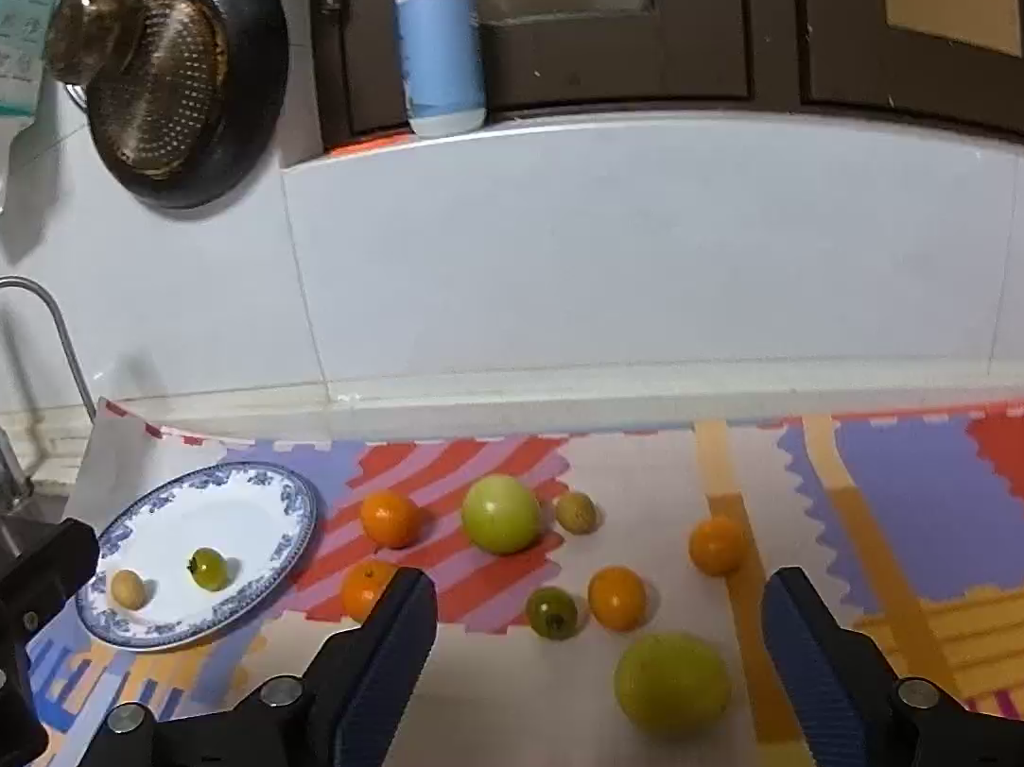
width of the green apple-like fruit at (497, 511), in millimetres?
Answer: 51
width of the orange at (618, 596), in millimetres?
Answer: 30
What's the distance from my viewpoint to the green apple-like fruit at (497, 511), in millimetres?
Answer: 346
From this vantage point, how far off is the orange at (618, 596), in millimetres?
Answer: 292
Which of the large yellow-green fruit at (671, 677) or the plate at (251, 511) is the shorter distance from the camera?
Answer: large yellow-green fruit
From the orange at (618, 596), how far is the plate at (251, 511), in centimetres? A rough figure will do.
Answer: 30
